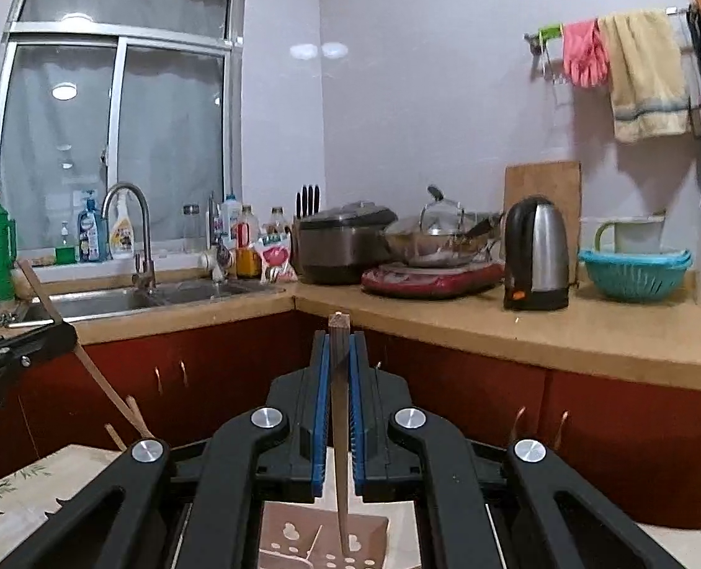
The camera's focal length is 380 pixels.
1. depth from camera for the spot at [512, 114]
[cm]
105.8 cm, roughly.
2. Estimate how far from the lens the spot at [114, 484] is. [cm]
Approximately 5.6 cm.
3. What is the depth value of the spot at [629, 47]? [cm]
It's about 64.0 cm away.
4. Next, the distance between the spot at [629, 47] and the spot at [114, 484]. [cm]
The distance is about 115.1 cm.
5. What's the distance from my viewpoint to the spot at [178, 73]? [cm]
It's roughly 143.8 cm from the lens.
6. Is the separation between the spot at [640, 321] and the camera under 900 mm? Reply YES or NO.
YES
